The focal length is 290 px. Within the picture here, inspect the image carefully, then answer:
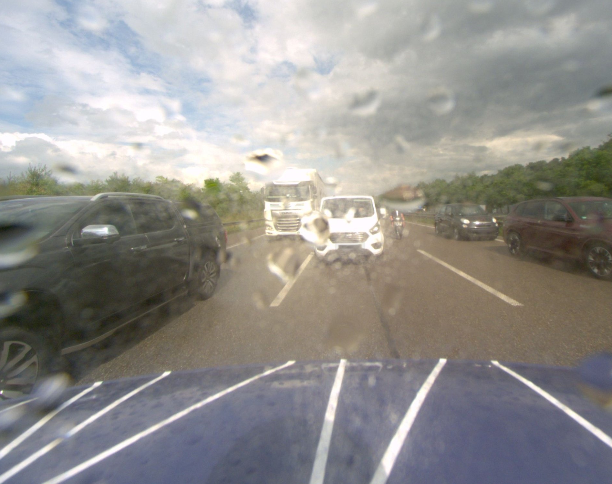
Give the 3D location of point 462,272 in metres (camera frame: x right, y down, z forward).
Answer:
(3.88, 0.75, 6.92)

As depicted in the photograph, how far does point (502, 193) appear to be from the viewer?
60.6 m

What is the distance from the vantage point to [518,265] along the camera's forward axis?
7377 mm

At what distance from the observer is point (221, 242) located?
20.7ft

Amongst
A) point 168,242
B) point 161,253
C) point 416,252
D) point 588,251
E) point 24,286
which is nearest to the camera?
point 24,286

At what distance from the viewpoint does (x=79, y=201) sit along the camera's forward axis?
863 inches

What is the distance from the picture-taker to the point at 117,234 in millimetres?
3978

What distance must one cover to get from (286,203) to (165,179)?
974 inches

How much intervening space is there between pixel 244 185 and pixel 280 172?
41818 millimetres

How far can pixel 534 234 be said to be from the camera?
6867mm

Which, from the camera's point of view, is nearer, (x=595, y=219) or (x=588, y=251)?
(x=588, y=251)

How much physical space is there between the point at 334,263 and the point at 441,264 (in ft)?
10.1

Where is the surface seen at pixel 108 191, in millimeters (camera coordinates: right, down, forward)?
(-14927, -4001, 24571)

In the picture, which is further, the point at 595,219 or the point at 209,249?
the point at 595,219

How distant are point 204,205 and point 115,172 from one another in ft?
37.5

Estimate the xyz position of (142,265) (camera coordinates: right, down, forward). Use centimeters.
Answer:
(-198, 26, 401)

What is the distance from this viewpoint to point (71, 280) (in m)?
3.05

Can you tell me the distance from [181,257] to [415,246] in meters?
9.41

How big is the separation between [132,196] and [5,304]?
89.6ft

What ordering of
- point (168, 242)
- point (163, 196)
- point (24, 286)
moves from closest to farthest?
point (24, 286) < point (168, 242) < point (163, 196)

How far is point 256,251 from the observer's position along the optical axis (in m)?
13.2

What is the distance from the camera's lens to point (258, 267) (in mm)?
9265
